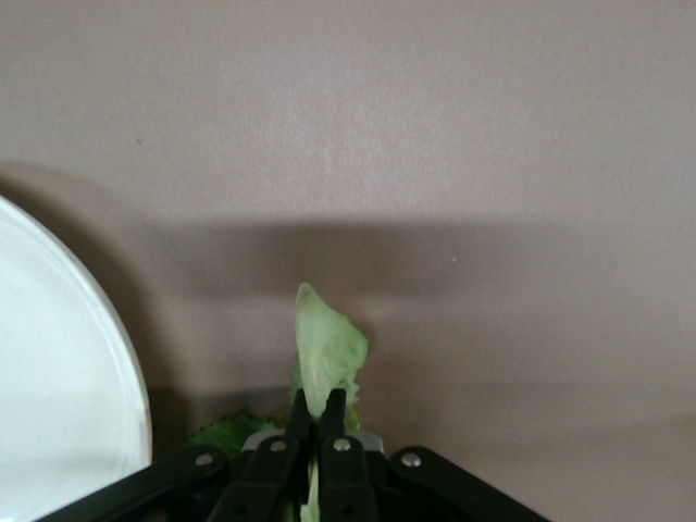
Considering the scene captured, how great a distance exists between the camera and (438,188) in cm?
15.9

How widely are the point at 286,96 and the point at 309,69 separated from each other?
0.013m

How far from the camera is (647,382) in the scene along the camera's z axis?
0.169m

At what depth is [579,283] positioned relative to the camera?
0.163 meters

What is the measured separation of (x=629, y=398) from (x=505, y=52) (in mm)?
145

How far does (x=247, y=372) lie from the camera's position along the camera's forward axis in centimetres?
17.0

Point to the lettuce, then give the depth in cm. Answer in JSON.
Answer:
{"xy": [330, 359], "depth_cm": 15.1}

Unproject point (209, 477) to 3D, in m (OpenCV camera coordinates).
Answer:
(-0.035, 0.054, 0.105)

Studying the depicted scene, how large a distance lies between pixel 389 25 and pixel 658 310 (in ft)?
0.494

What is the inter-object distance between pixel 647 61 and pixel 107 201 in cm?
20.8

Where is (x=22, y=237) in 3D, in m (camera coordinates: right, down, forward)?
(-0.117, -0.009, 0.149)

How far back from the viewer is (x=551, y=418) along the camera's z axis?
0.171 meters

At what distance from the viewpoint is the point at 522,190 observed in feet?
0.521

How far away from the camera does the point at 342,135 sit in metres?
0.157

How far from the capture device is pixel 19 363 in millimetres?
165
